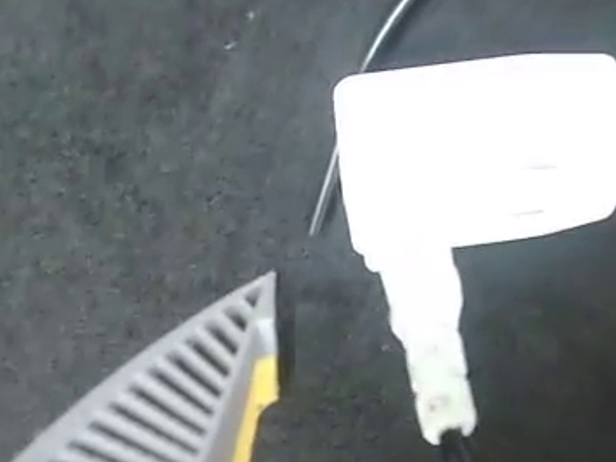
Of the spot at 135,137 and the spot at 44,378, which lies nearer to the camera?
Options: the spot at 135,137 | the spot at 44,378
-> the spot at 135,137
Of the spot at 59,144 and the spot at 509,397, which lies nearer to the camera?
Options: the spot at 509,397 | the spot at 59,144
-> the spot at 59,144
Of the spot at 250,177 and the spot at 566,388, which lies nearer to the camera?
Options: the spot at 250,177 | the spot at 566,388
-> the spot at 250,177
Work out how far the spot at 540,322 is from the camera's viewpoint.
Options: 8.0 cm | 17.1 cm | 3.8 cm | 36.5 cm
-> 17.1 cm
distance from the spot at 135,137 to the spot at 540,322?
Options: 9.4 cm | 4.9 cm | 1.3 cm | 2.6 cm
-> 9.4 cm
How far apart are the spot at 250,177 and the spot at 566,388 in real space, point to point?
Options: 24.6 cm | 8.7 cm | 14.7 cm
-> 8.7 cm
